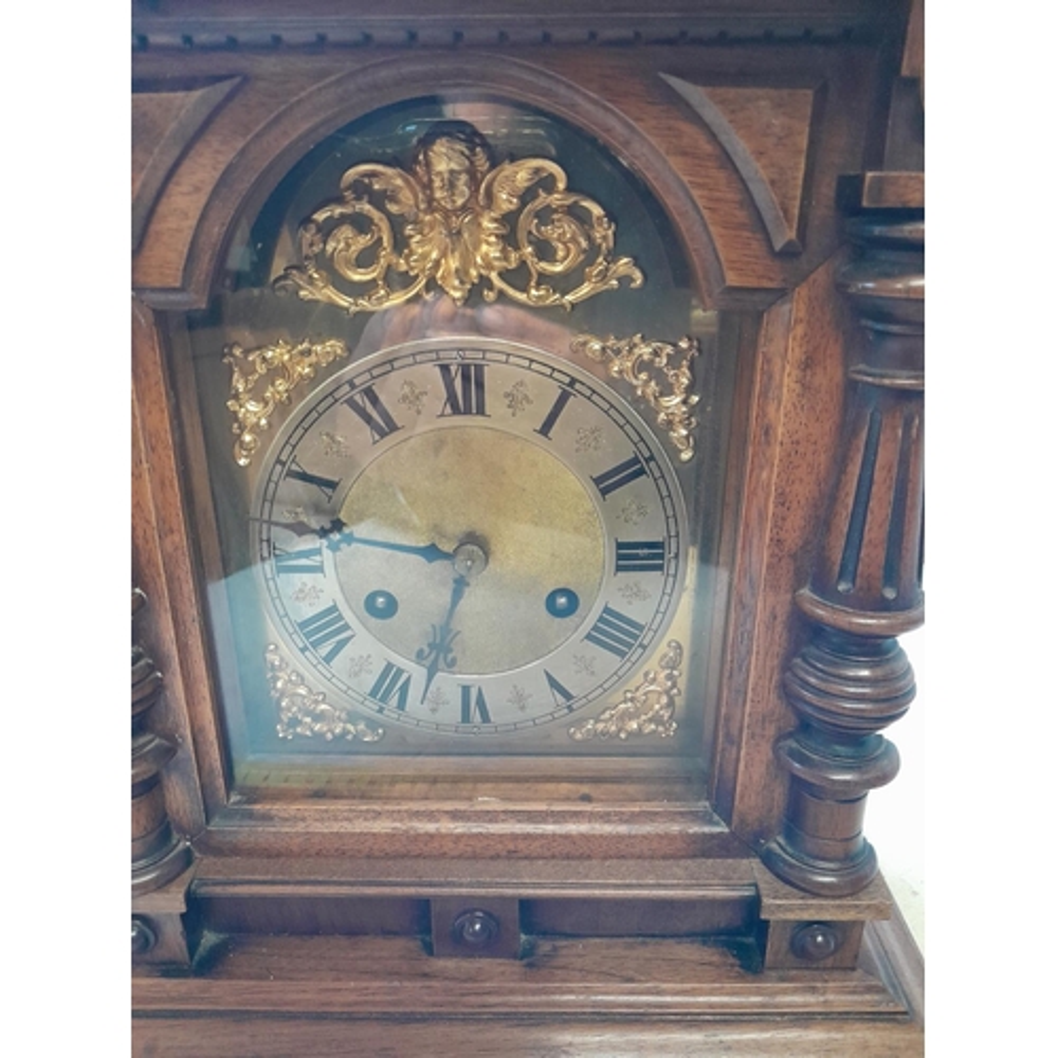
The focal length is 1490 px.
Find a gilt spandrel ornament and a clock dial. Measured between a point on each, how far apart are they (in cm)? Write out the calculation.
Gilt spandrel ornament: pixel (458, 233), depth: about 51.7 cm
Clock dial: pixel (468, 538), depth: about 55.5 cm
Gap in the image plane: about 10.6 cm
Depth gap = 55.5 - 51.7 = 3.8 cm
Distance = sqrt(gap in the image plane^2 + depth gap^2) = sqrt(10.6^2 + 3.8^2) = 11.3 cm
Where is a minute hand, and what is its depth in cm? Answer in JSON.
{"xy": [350, 538], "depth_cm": 55.8}
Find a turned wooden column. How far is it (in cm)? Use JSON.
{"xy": [860, 574], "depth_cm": 52.1}
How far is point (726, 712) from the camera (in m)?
0.56
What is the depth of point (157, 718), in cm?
56.7
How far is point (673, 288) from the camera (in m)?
0.52
